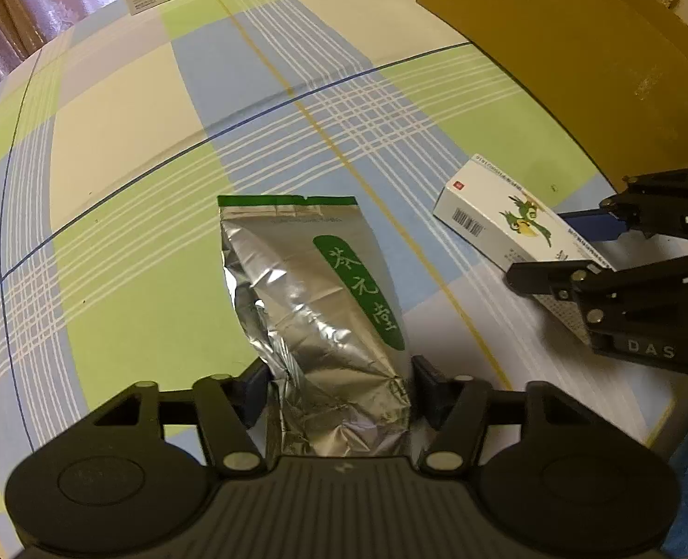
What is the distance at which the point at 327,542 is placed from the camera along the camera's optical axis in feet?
0.136

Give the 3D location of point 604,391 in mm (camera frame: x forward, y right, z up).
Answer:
(161, 160, -69)

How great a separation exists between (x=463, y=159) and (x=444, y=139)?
20 mm

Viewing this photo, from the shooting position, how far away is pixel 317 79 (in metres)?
0.238

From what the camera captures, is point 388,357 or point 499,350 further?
point 499,350

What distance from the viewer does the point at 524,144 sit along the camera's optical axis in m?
0.221

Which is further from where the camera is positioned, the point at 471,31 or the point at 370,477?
the point at 471,31

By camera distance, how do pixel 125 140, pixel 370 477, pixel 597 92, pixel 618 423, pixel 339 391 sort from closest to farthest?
pixel 370 477
pixel 339 391
pixel 618 423
pixel 597 92
pixel 125 140

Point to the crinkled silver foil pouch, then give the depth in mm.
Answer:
[318,299], 128 mm

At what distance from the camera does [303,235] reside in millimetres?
145

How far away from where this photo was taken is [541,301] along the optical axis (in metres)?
0.174

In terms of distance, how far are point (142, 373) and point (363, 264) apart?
13.7 centimetres

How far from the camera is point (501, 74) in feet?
0.821

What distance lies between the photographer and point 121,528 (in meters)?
0.036

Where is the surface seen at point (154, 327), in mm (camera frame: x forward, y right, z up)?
(176, -108, -27)

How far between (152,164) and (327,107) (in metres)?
0.133

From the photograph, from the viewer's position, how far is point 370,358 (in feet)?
0.391

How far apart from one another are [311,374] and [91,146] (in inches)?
10.58
